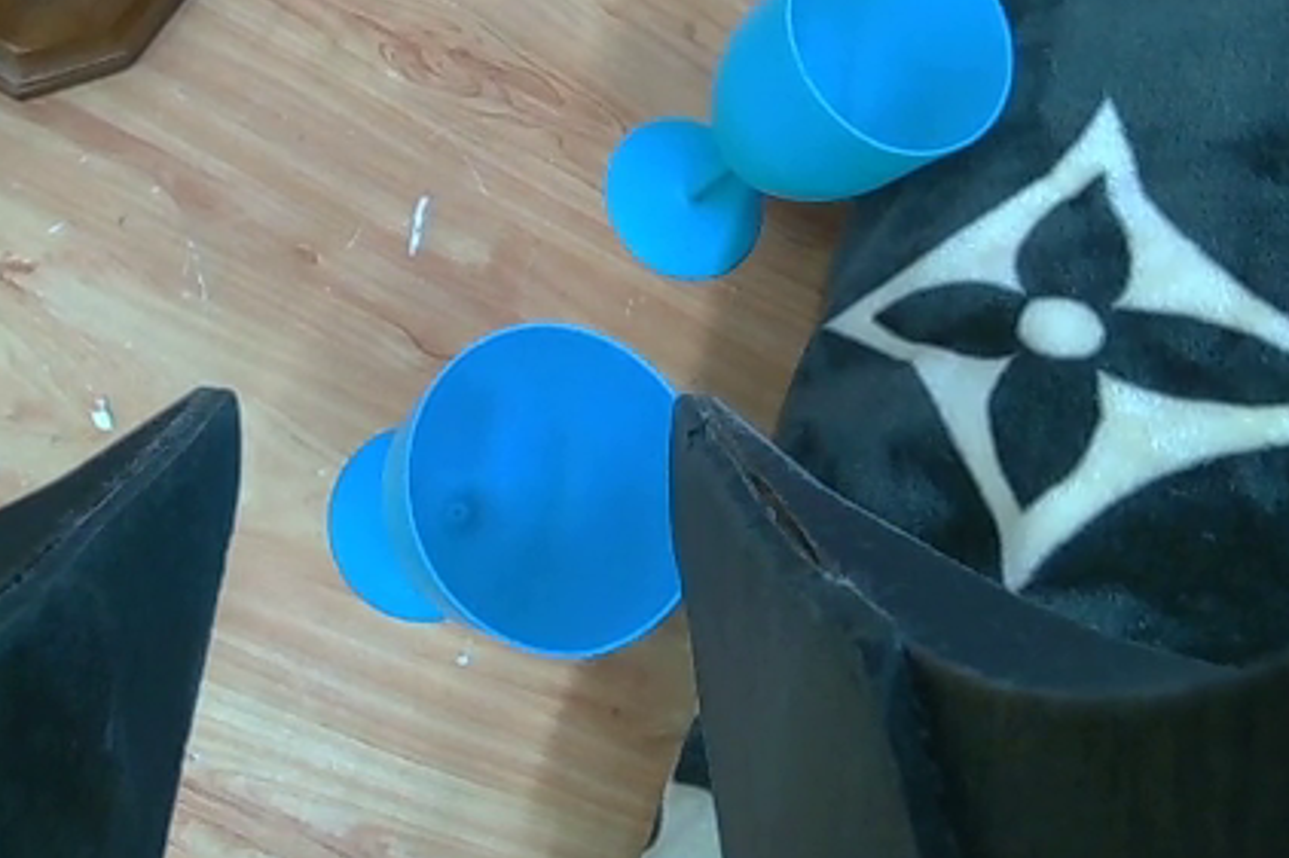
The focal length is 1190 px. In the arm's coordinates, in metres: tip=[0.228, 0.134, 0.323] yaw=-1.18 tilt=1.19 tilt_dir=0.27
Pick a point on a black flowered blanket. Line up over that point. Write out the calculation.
Black flowered blanket: pixel (1153, 352)
Spot straight below the gripper: (237, 569)
Error right in the image ≈ 0.219 m
Error up in the image ≈ 0.047 m
Image right, in the arm's axes = (cos(yaw), sin(yaw)) = (cos(-1.18), sin(-1.18)) = (0.381, -0.925)
Image up, in the arm's axes = (-sin(yaw), cos(yaw)) = (0.925, 0.381)
Move = error right × image right + error up × image up = 0.219 × (0.381, -0.925) + 0.047 × (0.925, 0.381) = (0.127, -0.185) m
Goal = tip + move = (0.228, 0.134) + (0.127, -0.185) = (0.355, -0.051) m
Length of the move = √(0.127² + (-0.185)²) = 0.224 m
Lined up before the move (within 0.02 m)? 0.224 ≥ 0.02, so no
